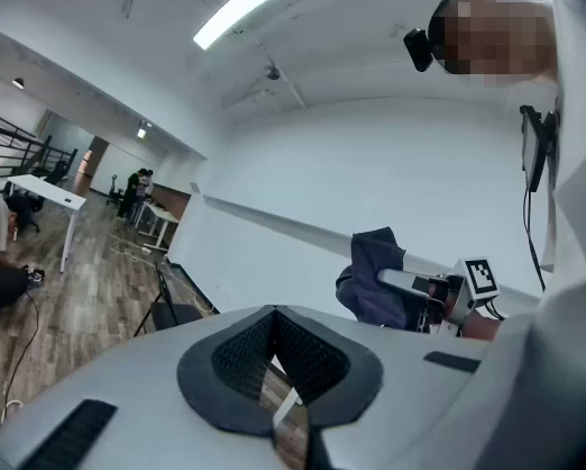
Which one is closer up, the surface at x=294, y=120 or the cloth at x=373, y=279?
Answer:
The cloth at x=373, y=279.
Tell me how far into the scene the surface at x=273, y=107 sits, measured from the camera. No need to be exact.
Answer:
230 cm.
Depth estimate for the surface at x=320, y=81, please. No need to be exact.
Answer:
162 cm.
